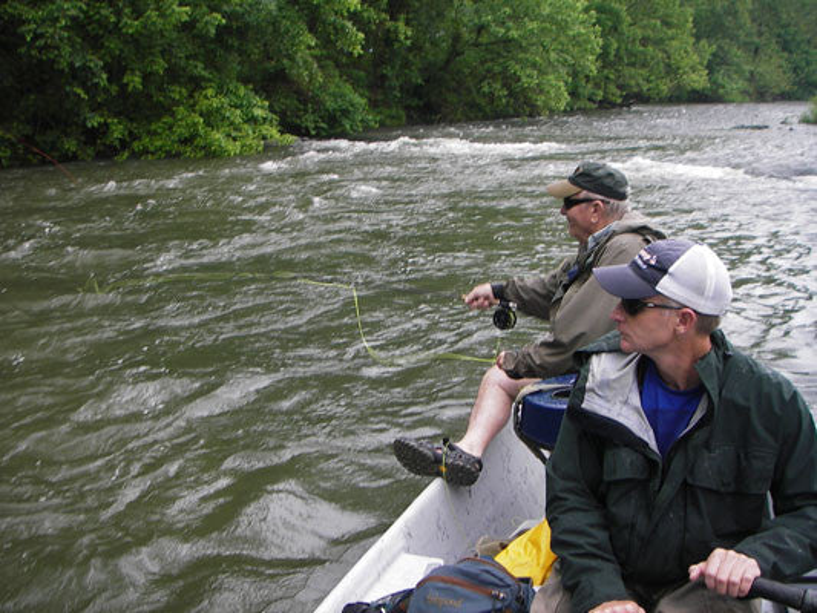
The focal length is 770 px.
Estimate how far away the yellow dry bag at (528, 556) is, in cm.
263.3
